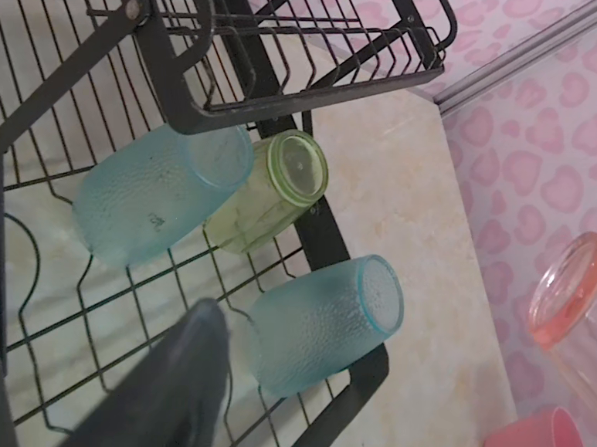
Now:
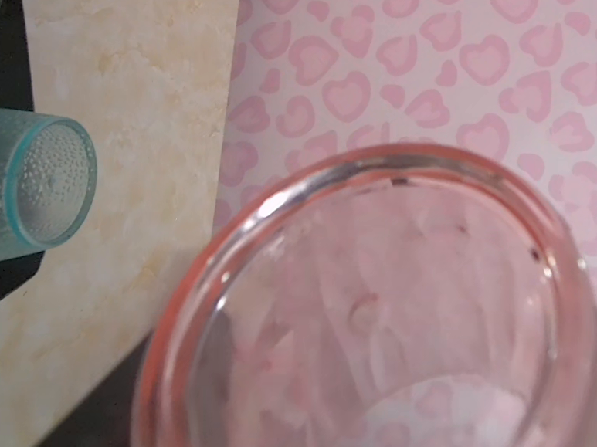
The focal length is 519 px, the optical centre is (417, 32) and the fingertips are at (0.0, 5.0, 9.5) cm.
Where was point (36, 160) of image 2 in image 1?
[367, 283]
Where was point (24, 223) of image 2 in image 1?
[375, 319]
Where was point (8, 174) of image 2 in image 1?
[358, 291]
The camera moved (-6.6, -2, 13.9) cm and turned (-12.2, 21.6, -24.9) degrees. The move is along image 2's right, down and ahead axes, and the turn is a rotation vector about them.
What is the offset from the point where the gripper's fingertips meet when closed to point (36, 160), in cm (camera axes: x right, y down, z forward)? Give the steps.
In image 1: (367, 283)
Lens distortion: small, but non-square pixels can throw off triangulation
Depth by eye ≈ 23.9 cm
Right of the camera ≈ -17.6 cm
Down from the camera ≈ 5.6 cm
Offset = (right, down, depth) - fingertips = (-17.6, 5.6, 23.9) - (0.0, 5.0, 9.5) = (-17.6, 0.6, 14.4) cm
Would the fingertips close on that exact spot? no
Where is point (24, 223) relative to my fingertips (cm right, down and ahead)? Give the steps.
In image 1: (375, 319)
Lens distortion: small, but non-square pixels can throw off triangulation
Depth by eye ≈ 23.1 cm
Right of the camera ≈ -17.5 cm
Down from the camera ≈ 8.0 cm
Offset = (right, down, depth) - fingertips = (-17.5, 8.0, 23.1) - (0.0, 5.0, 9.5) = (-17.5, 3.0, 13.6) cm
Would the fingertips close on that exact spot? no
